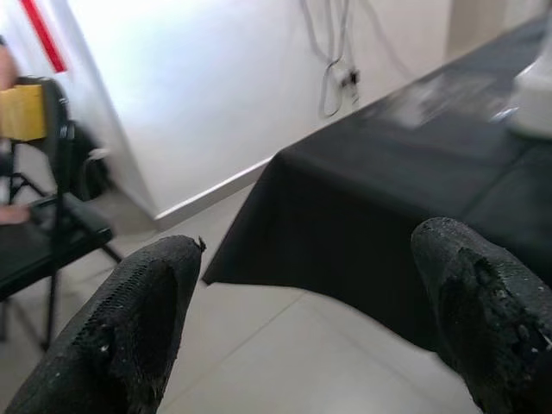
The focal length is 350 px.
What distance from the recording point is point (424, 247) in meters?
0.09

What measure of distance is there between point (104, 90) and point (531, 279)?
1.40 meters

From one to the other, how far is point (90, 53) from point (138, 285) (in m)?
1.33

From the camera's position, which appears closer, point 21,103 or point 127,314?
point 127,314

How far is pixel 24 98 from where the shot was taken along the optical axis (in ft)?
2.68

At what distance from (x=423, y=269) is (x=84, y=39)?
133.7cm

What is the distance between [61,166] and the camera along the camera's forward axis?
78.1 centimetres

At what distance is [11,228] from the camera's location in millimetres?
927

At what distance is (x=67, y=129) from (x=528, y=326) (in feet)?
2.95

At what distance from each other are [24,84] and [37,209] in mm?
318

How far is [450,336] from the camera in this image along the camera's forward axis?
0.08 metres

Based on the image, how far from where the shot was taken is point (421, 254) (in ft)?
0.31

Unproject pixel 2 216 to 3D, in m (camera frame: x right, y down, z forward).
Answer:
(-0.748, 0.042, 0.952)

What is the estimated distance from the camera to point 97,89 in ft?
4.18

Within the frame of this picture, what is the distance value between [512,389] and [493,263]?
0.02 metres

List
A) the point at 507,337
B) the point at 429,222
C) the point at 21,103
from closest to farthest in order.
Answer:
the point at 507,337
the point at 429,222
the point at 21,103

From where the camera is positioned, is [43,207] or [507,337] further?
[43,207]

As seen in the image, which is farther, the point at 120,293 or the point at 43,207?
the point at 43,207

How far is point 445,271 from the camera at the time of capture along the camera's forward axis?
80 mm

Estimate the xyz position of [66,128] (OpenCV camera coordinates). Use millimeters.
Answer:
(-467, -161, 777)

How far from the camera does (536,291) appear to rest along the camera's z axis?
2.51 inches

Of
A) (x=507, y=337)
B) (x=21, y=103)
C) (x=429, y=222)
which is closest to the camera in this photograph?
(x=507, y=337)

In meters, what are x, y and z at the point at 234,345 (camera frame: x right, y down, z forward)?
(-0.118, 0.400, 0.968)
